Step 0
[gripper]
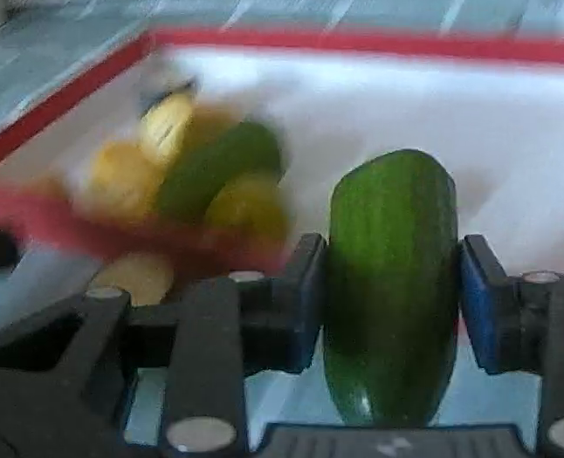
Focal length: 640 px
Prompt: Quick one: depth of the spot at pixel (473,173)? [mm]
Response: 292 mm

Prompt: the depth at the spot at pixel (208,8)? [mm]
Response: 554 mm

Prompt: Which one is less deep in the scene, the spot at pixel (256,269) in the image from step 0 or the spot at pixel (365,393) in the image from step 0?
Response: the spot at pixel (365,393) in the image from step 0

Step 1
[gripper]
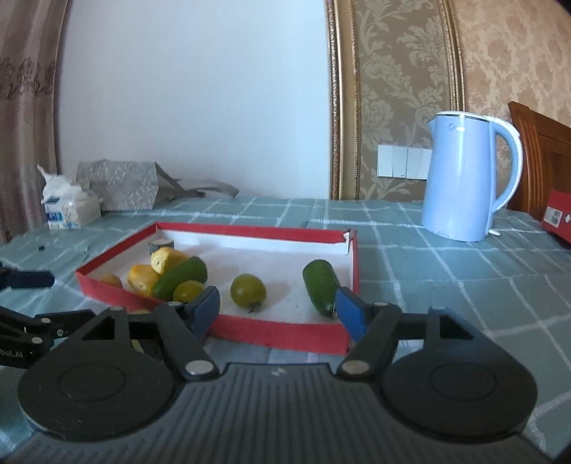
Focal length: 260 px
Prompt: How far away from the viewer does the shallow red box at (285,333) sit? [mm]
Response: 191 mm

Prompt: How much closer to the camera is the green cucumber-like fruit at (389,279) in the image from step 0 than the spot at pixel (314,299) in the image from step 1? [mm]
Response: 118 mm

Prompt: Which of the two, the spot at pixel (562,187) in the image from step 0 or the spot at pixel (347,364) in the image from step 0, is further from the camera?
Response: the spot at pixel (562,187) in the image from step 0

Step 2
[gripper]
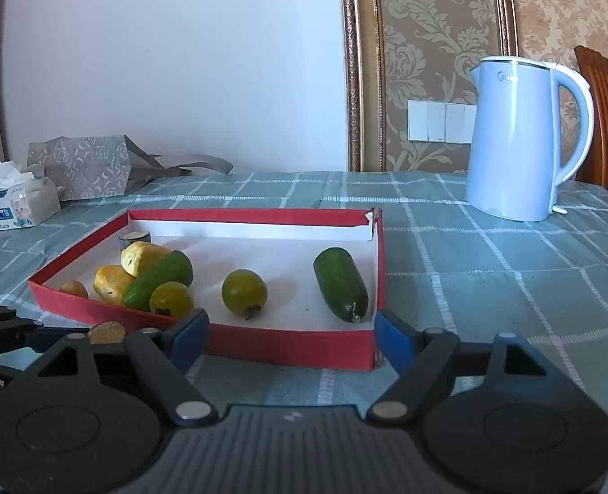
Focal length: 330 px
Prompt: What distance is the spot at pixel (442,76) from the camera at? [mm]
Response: 611 mm

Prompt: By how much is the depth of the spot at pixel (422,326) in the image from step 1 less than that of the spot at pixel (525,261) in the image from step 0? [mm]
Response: 162 mm

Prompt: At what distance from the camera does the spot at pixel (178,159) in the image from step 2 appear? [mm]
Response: 658 mm

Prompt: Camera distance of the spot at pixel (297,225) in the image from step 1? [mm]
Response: 485 mm

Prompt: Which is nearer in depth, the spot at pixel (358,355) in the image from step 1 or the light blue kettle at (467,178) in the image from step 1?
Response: the spot at pixel (358,355) in the image from step 1

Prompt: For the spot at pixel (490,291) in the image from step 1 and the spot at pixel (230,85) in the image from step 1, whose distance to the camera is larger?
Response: the spot at pixel (230,85) in the image from step 1

